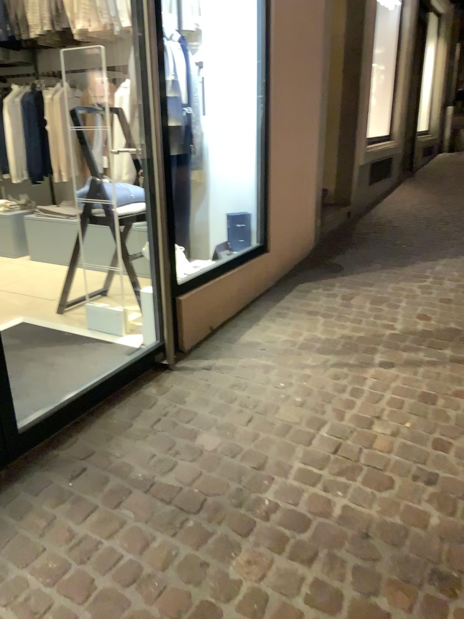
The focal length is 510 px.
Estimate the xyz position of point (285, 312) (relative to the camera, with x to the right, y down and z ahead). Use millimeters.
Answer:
(346, 59, 3270)

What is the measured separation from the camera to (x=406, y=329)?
2990 mm

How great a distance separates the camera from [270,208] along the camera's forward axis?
11.7 feet

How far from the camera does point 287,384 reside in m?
2.45

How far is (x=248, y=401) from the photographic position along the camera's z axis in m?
2.32

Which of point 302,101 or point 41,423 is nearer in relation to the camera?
point 41,423

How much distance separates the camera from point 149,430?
2.09 m

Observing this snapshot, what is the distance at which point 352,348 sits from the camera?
2.78m

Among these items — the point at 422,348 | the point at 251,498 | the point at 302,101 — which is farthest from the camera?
the point at 302,101

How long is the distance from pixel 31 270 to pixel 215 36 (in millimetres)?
2496

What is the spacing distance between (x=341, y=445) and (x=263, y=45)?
2.50 meters

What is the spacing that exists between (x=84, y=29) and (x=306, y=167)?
2046 mm

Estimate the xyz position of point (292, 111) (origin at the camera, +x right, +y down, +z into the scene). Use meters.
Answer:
(0.44, -1.38, 3.68)

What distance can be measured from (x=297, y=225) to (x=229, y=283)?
1158 mm

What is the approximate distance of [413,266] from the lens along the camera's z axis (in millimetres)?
4023

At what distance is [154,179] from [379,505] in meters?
1.67

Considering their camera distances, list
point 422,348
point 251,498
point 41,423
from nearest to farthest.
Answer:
point 251,498, point 41,423, point 422,348

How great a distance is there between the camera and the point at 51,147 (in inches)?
176

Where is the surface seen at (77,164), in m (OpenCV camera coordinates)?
(-1.37, -1.23, 4.57)

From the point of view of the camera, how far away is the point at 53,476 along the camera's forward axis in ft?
5.94

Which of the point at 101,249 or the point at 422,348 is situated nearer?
the point at 422,348

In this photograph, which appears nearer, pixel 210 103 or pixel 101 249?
pixel 210 103

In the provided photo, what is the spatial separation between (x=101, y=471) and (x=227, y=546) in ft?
1.81
